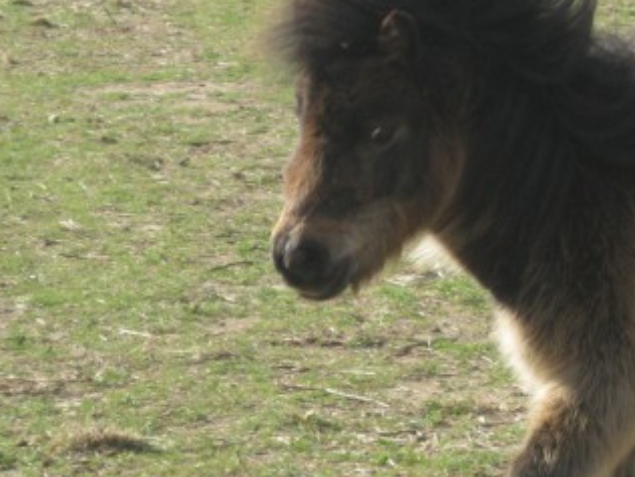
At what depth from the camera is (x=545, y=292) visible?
567 cm

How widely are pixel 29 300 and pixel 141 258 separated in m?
0.73

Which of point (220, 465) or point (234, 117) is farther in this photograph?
point (234, 117)

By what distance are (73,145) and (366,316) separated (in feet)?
10.4

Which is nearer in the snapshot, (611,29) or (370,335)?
(611,29)

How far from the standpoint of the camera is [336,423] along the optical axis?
748 centimetres

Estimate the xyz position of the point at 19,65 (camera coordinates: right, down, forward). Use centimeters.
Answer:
(-196, -114, 1308)

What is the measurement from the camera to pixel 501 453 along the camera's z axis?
7182 mm

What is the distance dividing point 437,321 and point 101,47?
545 centimetres

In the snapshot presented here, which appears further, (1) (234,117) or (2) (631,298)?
(1) (234,117)

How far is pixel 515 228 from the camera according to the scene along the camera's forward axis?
18.8ft

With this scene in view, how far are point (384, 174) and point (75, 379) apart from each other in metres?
2.77

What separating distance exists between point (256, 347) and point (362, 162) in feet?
9.22

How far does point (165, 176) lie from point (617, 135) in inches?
208

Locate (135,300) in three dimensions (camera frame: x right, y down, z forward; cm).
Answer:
(-82, 28, 889)

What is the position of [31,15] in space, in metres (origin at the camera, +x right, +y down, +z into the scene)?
(-2.06, -1.61, 14.30)

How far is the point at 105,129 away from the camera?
11600mm

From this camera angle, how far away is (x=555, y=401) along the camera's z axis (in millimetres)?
5511

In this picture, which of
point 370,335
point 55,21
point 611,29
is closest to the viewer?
point 611,29

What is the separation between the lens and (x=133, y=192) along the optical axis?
10427mm

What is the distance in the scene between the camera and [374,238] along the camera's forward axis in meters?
5.63

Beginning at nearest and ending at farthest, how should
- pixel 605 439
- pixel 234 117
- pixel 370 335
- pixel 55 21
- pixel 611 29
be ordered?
pixel 605 439, pixel 611 29, pixel 370 335, pixel 234 117, pixel 55 21

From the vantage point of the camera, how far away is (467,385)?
25.9 ft
